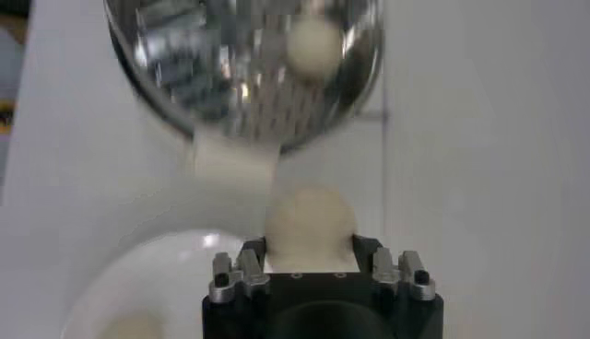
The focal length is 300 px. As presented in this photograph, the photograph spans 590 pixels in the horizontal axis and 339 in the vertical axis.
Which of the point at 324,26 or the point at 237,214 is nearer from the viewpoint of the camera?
the point at 324,26

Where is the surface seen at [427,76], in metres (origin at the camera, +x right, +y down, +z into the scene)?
(0.244, -0.185, 0.568)

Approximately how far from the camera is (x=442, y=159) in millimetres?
519

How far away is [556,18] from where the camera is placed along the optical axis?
0.389m

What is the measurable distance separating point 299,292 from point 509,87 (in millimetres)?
454

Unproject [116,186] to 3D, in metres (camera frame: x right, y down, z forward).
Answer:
(-0.255, 0.016, 0.426)

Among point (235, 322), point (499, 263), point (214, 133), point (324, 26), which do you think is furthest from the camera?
point (499, 263)

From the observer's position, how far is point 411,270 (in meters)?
0.166

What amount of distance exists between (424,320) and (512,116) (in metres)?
0.408

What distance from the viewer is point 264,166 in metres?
0.309

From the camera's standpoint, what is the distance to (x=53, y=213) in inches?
15.52

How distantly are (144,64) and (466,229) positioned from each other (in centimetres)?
48.9

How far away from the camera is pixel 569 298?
1.130 ft

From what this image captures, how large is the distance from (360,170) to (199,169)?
1.228 ft

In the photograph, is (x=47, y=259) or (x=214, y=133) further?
(x=47, y=259)

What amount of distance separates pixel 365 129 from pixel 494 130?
227mm

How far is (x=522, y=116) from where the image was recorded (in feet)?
1.360

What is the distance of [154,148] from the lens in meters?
0.451

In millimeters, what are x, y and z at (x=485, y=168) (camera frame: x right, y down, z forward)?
(282, -11, 452)

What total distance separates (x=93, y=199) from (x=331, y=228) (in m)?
0.356

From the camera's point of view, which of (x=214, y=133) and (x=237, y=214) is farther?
(x=237, y=214)

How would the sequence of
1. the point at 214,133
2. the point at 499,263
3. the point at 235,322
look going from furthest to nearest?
the point at 499,263
the point at 214,133
the point at 235,322

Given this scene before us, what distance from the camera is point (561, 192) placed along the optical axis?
0.365 meters
